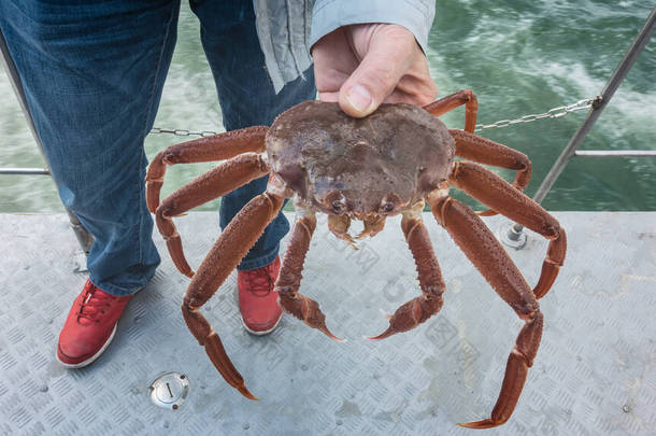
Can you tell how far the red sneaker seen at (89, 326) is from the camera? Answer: 3.9 ft
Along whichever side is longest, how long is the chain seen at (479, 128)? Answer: 3.5 ft
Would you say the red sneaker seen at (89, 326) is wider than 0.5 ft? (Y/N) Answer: N
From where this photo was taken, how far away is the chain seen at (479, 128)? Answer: 4.1 ft
